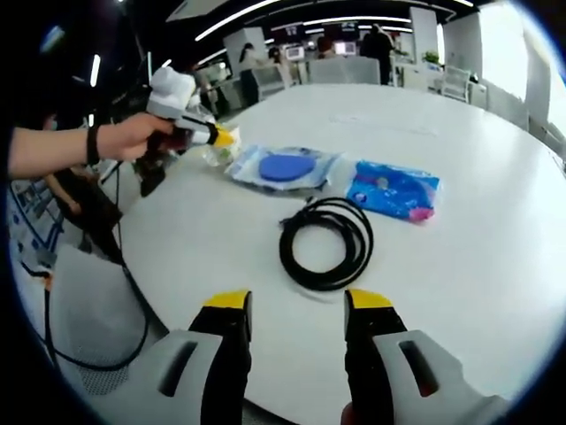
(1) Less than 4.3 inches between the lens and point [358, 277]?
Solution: no
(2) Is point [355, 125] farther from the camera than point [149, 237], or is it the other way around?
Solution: point [355, 125]
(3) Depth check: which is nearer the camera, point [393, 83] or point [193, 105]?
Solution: point [193, 105]
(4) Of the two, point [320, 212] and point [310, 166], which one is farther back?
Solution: point [310, 166]
